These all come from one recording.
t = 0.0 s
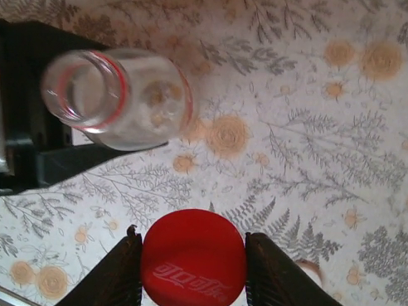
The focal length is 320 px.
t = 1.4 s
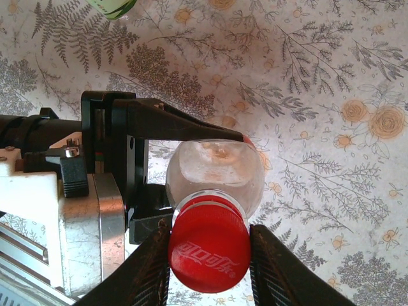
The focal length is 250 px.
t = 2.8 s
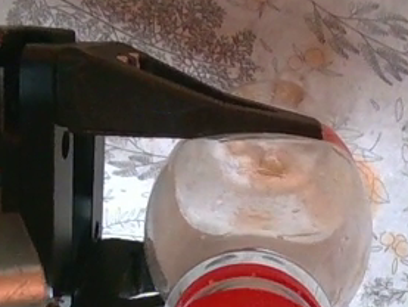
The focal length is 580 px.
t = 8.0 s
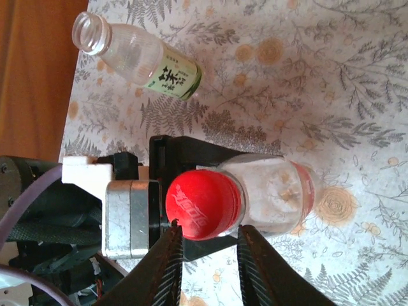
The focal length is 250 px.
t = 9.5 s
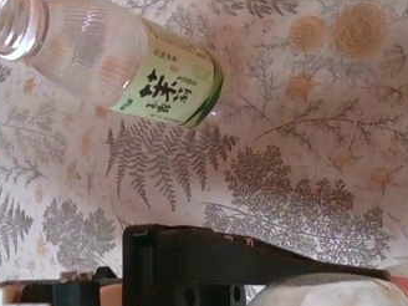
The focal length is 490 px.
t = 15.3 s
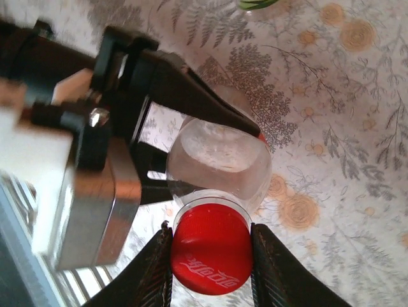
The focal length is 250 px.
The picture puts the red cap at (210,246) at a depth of 82 millimetres.
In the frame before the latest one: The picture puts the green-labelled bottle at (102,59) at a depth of 295 millimetres.
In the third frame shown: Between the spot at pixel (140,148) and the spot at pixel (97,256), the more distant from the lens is the spot at pixel (140,148).
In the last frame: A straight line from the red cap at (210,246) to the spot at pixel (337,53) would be 306 millimetres long.
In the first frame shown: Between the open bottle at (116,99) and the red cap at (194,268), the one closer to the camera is the red cap.
